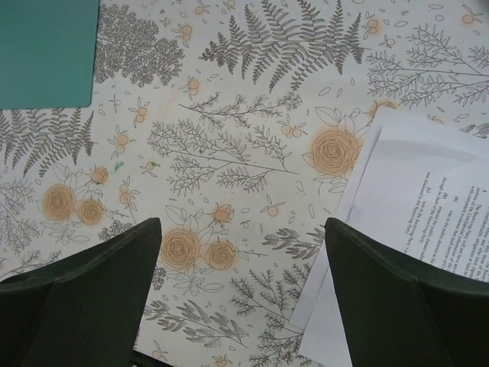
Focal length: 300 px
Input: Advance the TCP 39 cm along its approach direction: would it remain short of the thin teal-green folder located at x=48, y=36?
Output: No
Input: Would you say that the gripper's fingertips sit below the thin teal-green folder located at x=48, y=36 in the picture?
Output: Yes
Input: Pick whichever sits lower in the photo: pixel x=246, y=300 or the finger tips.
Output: Pixel x=246, y=300
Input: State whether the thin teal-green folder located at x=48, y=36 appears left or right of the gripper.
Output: Left
